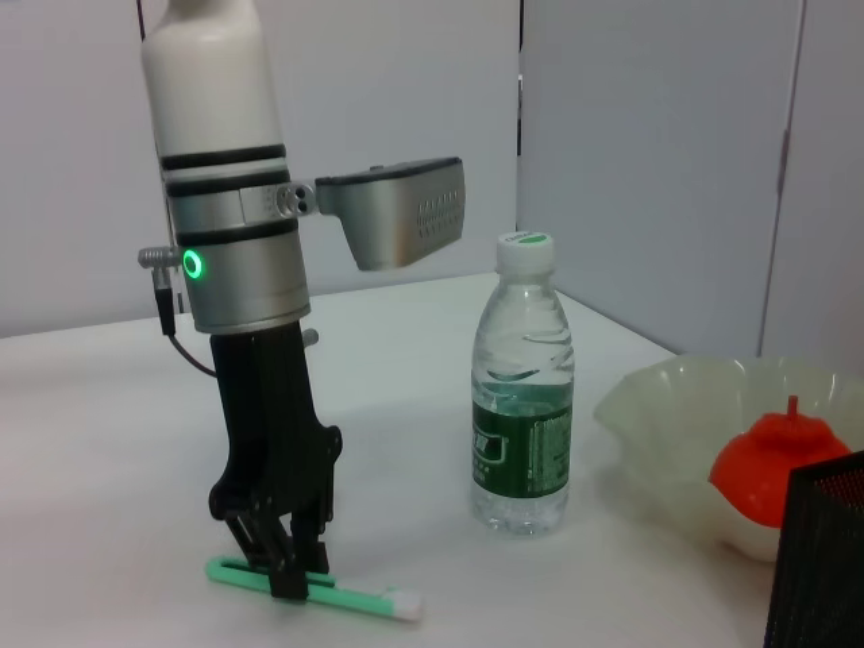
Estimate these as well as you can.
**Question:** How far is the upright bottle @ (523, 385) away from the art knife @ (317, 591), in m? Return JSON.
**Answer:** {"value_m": 0.157}

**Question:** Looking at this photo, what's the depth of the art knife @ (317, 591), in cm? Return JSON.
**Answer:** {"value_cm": 43.8}

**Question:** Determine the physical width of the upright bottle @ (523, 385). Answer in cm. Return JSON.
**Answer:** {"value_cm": 5.9}

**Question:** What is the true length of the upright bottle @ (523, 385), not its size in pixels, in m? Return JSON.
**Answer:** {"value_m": 0.181}

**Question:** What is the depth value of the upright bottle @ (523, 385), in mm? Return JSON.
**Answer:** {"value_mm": 459}

